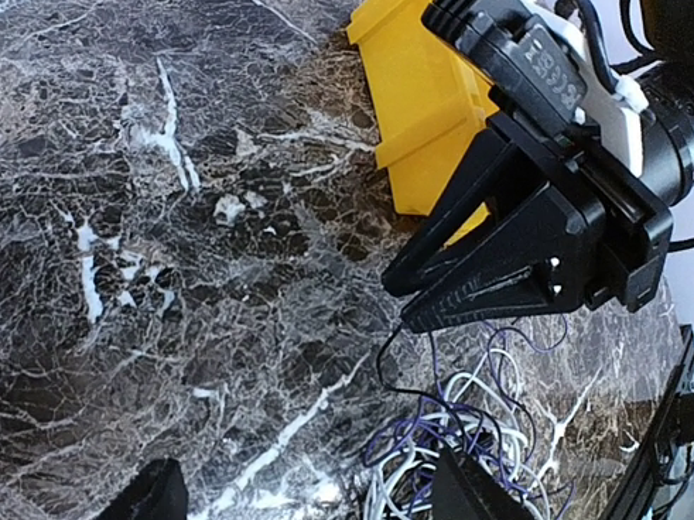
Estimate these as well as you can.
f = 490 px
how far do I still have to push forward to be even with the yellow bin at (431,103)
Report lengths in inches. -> 7.5 inches more.
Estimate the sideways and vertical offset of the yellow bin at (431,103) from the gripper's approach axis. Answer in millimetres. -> Shift 67 millimetres to the right and 46 millimetres up.
